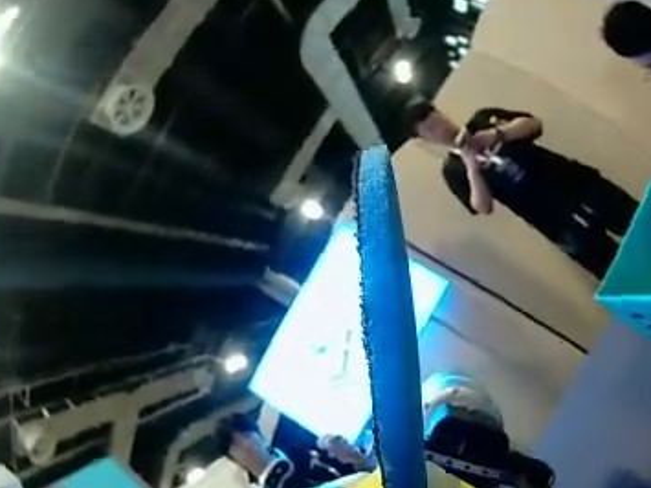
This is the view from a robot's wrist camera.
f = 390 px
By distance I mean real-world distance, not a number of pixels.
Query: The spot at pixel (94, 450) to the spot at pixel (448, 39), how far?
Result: 717 centimeters
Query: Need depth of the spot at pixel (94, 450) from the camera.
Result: 387 centimeters
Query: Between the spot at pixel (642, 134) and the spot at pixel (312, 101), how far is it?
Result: 386 centimeters
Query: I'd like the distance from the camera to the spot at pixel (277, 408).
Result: 192 centimeters
